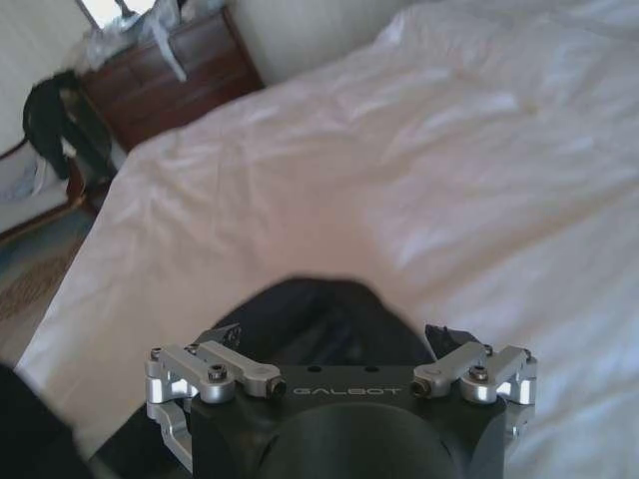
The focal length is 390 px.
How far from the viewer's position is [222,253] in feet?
2.301

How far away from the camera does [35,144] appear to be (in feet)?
8.318

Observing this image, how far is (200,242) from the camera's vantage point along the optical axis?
2.492 ft

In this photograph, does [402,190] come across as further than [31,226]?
No

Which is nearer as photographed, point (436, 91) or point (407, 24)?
point (436, 91)

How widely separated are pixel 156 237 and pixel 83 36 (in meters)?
2.859

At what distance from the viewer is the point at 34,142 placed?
252.5 cm

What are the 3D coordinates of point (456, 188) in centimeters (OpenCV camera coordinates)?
(21.3, -8.2, 58.7)

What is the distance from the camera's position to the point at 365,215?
0.633 m

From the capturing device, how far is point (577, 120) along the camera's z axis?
0.579m

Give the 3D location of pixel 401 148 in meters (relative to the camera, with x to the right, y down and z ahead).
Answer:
(0.165, -0.179, 0.740)

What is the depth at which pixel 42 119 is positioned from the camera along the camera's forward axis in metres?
2.397

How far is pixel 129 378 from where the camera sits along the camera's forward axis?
22.21 inches

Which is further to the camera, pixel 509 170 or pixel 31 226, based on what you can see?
pixel 31 226

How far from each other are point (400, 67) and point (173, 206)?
73.8 centimetres

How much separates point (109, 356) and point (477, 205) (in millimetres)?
601

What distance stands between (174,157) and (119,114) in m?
1.876
